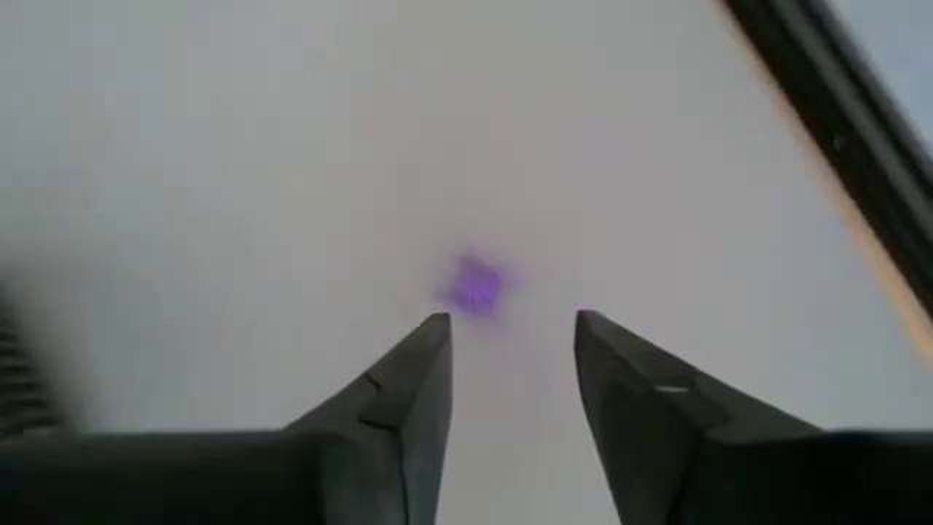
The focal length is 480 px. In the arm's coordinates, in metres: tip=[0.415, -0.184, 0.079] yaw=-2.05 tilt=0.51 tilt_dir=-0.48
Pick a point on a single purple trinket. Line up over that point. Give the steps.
Single purple trinket: pixel (474, 285)
Where the gripper would land: (493, 336)
Offset right in the picture ≈ -0.007 m
Offset up in the picture ≈ 0.020 m
Picture right, in the arm's axes = (cos(yaw), sin(yaw)) = (cos(-2.05), sin(-2.05)) = (-0.461, -0.887)
Picture up, in the arm's axes = (-sin(yaw), cos(yaw)) = (0.887, -0.461)
Move = offset right · picture right + offset up · picture up = -0.007 · (-0.461, -0.887) + 0.020 · (0.887, -0.461) = (0.021, -0.003) m
Goal = tip + move = (0.415, -0.184) + (0.021, -0.003) = (0.436, -0.187) m
Distance to move = √(0.021² + (-0.003)²) = 0.021 m
Lined up to begin with (within 0.02 m)? 0.021 ≥ 0.02, so no
